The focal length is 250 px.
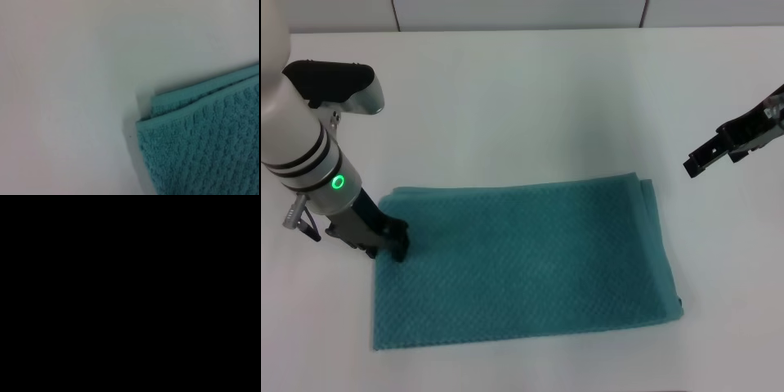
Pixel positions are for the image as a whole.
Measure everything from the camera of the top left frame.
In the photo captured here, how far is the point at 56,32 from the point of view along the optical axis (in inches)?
6.09

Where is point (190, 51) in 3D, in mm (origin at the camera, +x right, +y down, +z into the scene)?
(38, -31, 158)

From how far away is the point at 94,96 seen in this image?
0.159 meters

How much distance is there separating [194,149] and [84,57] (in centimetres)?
8.9

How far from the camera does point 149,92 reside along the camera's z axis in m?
0.159

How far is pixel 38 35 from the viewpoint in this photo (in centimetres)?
15.5

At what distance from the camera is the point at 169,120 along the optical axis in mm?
149

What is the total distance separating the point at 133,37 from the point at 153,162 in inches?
3.09

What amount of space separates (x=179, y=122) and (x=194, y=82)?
0.094 ft

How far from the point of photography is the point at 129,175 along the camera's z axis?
16.4cm

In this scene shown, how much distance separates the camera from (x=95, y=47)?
0.156 m

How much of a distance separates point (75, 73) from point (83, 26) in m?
0.030

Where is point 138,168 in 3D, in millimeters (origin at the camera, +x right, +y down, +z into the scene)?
(6, 45, 164)

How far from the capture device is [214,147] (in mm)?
159
